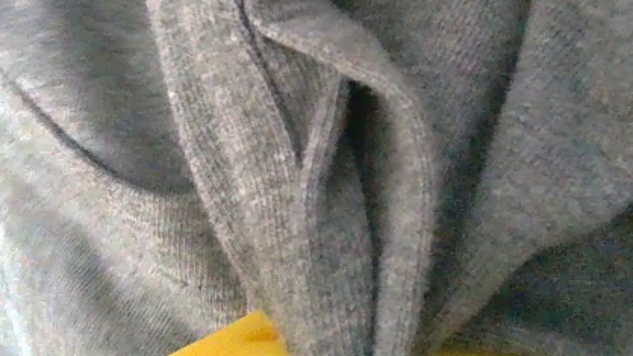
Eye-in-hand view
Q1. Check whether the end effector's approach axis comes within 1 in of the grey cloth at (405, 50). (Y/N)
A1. N

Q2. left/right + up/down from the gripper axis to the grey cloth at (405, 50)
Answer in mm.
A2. 8 mm to the right, 45 mm up

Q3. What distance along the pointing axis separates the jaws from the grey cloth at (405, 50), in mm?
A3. ~6 mm

